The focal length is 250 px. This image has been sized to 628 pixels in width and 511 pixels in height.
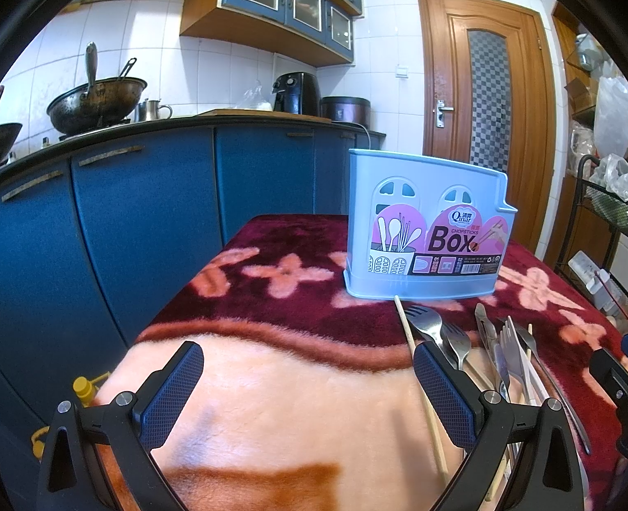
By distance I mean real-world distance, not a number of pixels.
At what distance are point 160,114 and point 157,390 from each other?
1.046 meters

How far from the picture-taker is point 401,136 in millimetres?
1442

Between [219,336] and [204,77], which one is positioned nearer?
[219,336]

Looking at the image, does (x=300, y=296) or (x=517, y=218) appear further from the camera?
(x=517, y=218)

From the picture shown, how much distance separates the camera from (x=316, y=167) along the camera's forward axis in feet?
3.316

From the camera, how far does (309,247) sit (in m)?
0.358

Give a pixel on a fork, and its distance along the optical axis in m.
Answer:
[424,317], 0.191 m

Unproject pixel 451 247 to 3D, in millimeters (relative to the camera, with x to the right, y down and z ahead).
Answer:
(133, -9, 221)

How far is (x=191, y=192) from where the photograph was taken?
0.580m

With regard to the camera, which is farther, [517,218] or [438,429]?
[517,218]

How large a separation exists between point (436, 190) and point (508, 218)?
0.103m

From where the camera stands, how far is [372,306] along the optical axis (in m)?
0.230

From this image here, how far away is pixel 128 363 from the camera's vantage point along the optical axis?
139mm

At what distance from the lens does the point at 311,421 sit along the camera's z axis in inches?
4.65

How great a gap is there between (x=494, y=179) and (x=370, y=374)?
0.209m

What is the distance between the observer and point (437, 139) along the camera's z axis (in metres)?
1.292

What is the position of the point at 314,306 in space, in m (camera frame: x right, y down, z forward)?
(0.000, 0.046, 0.230)

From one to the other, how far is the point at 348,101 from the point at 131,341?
1.523 m
